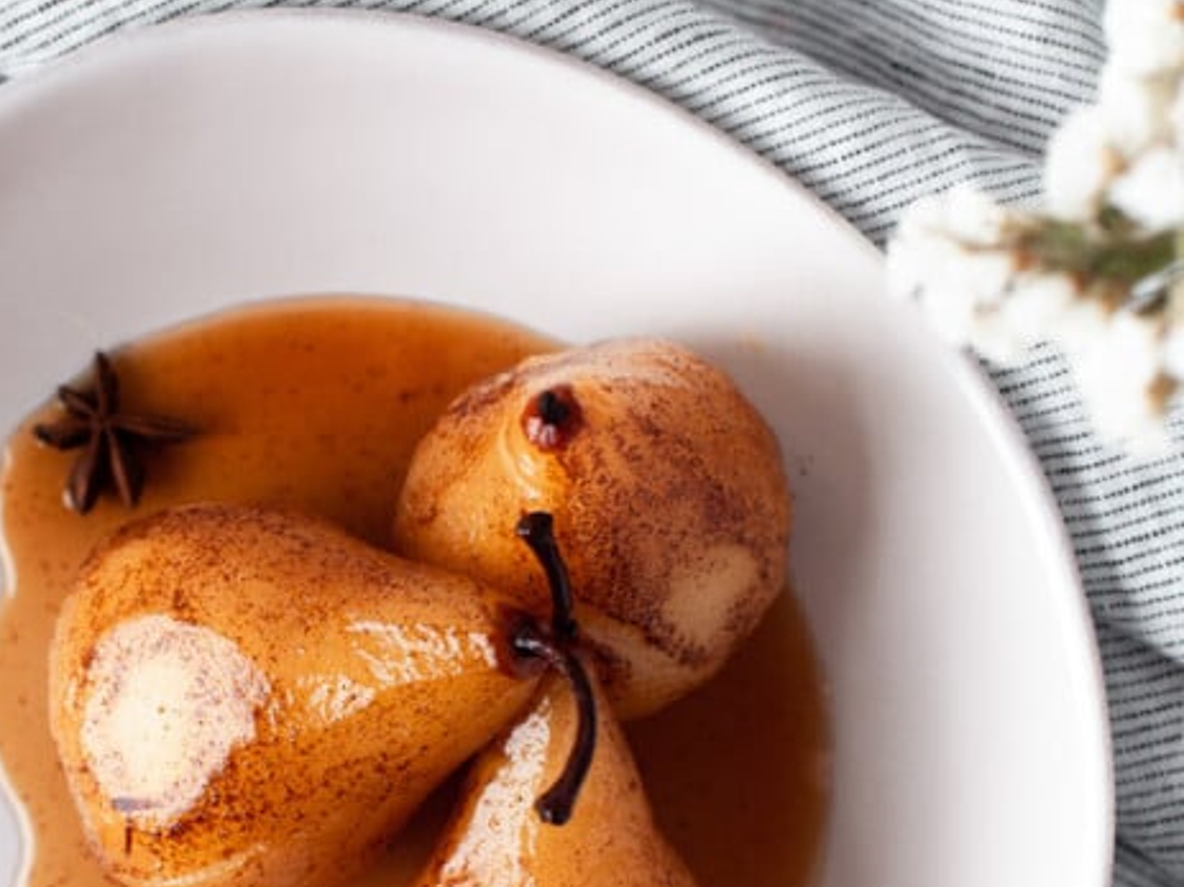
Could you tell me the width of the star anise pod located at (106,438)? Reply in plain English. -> I'd put it at 0.022 m.
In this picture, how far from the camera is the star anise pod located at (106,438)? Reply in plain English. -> Maybe 0.521 m.
